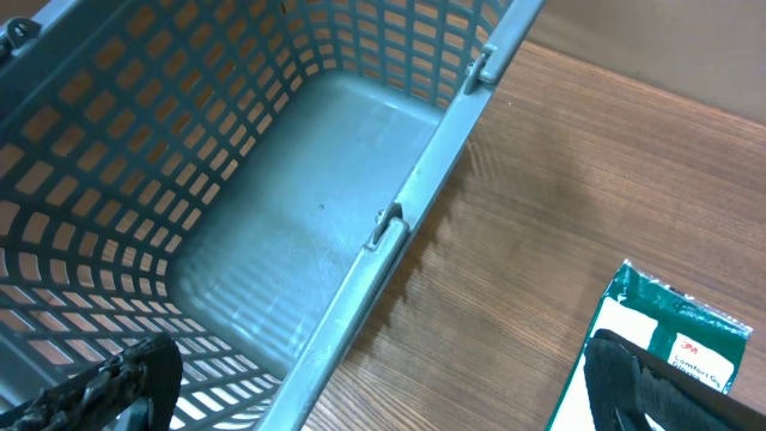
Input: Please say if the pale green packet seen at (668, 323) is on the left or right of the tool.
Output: right
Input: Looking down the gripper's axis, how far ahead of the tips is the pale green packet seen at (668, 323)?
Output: 244 mm
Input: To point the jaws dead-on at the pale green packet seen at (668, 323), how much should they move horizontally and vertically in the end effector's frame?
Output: right by 300 mm and down by 208 mm
